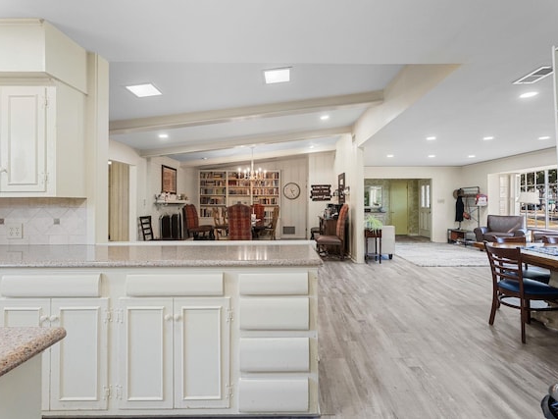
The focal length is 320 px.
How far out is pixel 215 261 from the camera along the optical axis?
1798 mm

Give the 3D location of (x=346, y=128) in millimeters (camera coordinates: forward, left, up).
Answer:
(6984, -1506, 1803)

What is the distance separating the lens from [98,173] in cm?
249

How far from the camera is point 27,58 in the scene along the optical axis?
211 cm

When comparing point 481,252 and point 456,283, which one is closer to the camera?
point 456,283

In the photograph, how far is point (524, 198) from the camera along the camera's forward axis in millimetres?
6815

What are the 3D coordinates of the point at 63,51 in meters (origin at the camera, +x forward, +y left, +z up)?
(2.24, 1.48, 1.09)

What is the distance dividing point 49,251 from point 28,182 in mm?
490

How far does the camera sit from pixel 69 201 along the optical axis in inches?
97.7

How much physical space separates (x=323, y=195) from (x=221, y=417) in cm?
776

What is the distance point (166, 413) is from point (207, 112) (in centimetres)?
407

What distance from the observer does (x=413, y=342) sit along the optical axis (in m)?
2.76

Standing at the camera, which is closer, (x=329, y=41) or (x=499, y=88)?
(x=329, y=41)

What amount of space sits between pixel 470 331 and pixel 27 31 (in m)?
4.26

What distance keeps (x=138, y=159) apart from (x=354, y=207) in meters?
4.91

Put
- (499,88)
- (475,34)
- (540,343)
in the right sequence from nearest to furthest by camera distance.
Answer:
1. (475,34)
2. (540,343)
3. (499,88)

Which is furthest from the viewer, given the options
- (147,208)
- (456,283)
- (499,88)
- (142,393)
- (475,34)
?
(147,208)

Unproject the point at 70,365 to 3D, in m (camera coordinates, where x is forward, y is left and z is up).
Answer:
(1.80, 1.16, -0.87)

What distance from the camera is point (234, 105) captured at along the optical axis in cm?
467

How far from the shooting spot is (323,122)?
628 cm

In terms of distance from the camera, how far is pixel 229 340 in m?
1.81

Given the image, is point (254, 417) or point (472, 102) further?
point (472, 102)

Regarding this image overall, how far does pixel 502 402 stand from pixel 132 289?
232cm
